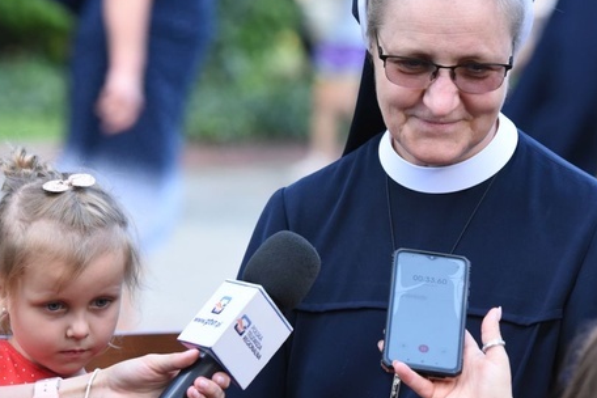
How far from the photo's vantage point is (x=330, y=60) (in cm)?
2421

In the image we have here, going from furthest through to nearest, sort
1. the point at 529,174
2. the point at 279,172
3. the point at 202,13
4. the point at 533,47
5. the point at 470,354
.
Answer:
1. the point at 279,172
2. the point at 533,47
3. the point at 202,13
4. the point at 529,174
5. the point at 470,354

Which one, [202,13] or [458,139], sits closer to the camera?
[458,139]

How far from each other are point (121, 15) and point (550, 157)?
6.83 meters

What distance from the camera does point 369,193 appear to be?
6546mm

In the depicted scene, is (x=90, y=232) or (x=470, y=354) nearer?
(x=470, y=354)

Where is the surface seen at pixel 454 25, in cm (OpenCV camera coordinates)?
(30, -34, 610)

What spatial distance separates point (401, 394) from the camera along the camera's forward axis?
6.14 meters

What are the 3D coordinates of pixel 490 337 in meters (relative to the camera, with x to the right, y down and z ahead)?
(0.33, 0.24, 5.45)

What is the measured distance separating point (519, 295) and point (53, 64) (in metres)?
31.3

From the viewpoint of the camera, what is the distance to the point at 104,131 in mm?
13384

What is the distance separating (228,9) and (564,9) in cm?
2021

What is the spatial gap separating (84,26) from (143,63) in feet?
0.99

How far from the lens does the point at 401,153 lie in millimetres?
6544

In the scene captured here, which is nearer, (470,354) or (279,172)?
(470,354)

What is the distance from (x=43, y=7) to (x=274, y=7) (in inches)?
112

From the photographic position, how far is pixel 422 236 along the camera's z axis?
633 cm

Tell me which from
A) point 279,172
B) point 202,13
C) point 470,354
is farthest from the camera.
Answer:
point 279,172

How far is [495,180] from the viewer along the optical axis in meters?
6.39

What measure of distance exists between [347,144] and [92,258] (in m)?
0.74

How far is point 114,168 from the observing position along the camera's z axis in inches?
523

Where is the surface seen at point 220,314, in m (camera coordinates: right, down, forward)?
(-0.13, 0.20, 5.31)

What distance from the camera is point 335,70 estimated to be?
24523 mm
